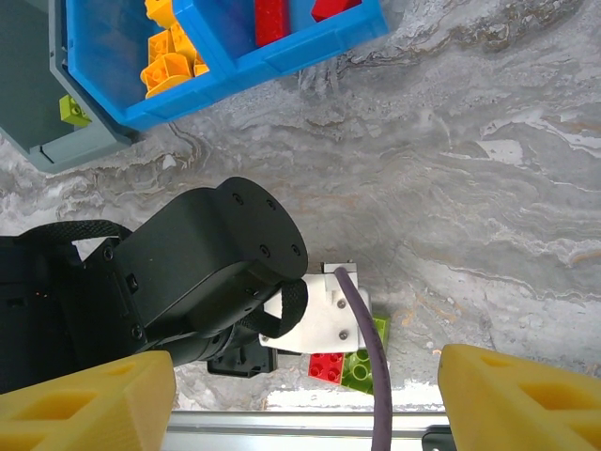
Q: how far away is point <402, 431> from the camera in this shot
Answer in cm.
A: 31.0 centimetres
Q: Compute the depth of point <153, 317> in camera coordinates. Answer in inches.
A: 5.6 inches
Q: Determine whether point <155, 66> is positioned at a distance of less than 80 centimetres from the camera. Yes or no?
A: yes
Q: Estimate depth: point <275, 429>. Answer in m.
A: 0.361 metres
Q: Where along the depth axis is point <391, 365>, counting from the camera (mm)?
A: 319 millimetres
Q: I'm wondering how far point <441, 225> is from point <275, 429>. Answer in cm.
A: 25.4 centimetres
